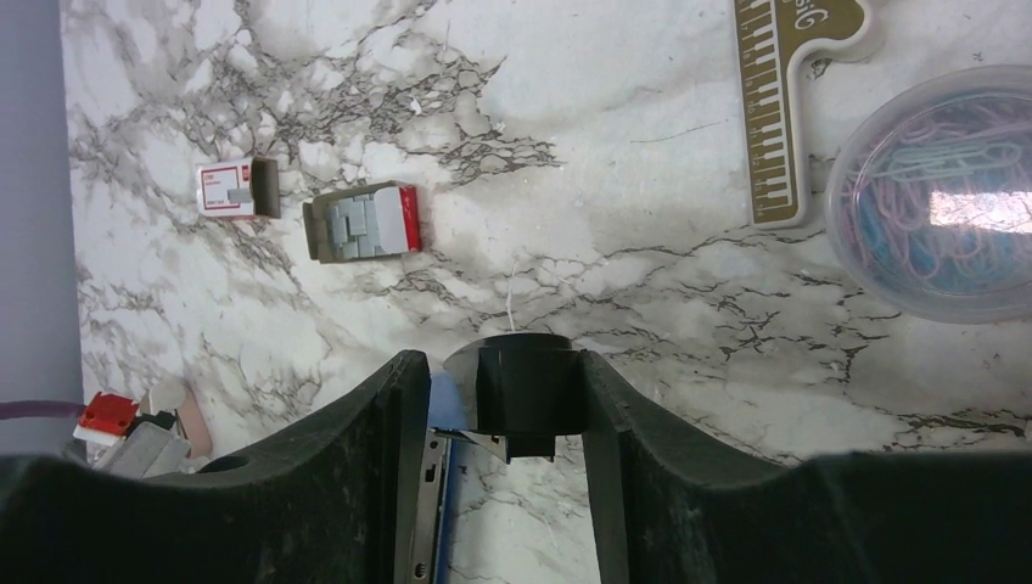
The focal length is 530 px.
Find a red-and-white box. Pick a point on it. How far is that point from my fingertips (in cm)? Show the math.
Where the fingertips would meet: pixel (500, 362), depth ≈ 14.9 cm
Red-and-white box: pixel (237, 183), depth ≈ 34.1 cm
Ahead = object depth − fingertip depth = 34.1 − 14.9 = 19.2 cm
Right of the fingertips ≈ -17.8 cm
Down from the fingertips ≈ -9.2 cm
Total distance = √(ahead² + right² + down²) = √(19.2² + (-17.8)² + (-9.2)²) = 27.8 cm
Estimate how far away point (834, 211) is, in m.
0.148
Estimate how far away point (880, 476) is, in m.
0.033
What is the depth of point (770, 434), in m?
0.201
